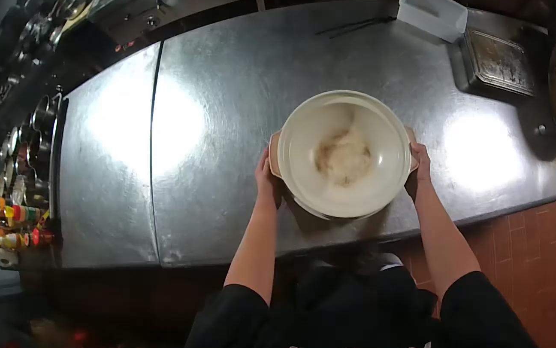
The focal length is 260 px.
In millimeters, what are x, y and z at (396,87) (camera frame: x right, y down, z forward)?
(327, -256, 675)

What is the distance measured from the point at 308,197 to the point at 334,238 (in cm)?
14.2

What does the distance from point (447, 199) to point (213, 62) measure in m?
0.790

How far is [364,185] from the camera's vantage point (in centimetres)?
54.0

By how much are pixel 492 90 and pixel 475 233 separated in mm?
1186

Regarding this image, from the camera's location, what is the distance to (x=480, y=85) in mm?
609

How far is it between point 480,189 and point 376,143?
0.334m

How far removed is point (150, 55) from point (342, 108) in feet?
2.417

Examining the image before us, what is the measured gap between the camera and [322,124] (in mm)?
571

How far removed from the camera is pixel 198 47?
0.783m

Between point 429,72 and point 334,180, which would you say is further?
point 429,72

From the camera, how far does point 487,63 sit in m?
0.567

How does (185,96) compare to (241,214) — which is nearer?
(241,214)

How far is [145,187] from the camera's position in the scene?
2.396 ft

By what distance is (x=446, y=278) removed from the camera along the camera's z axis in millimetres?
326

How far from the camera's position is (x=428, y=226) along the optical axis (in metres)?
0.428

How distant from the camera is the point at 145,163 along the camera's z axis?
744 mm

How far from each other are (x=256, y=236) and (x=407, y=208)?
0.377 metres

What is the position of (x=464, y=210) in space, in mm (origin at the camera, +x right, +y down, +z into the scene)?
(489, 88, 566)

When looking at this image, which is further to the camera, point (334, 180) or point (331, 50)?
point (331, 50)

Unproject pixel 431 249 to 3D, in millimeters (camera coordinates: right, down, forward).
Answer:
(267, 130, 392)
